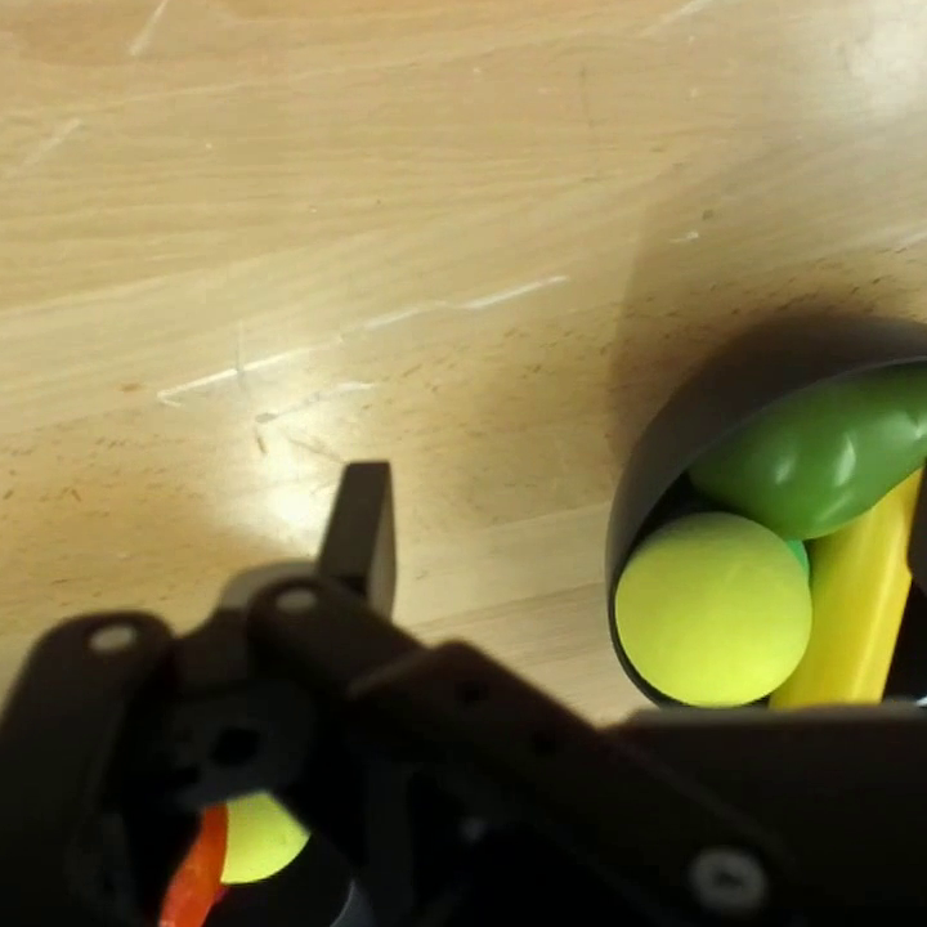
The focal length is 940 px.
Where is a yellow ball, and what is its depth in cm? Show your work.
Position in the image: (716, 609)
Edge pixels: (614, 610), (813, 610)
Span in the image = 813 - 614 = 199 px
Real span ≈ 6.4 cm
Distance = focal length · real span / span in the image = 940 · 6.4 / 199 = 30.2 cm
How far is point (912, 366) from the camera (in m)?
0.29
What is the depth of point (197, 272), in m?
0.28
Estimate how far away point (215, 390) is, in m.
0.31
